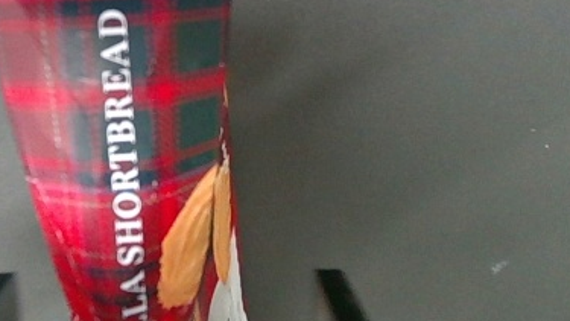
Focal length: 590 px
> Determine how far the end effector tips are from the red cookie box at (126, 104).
90 millimetres
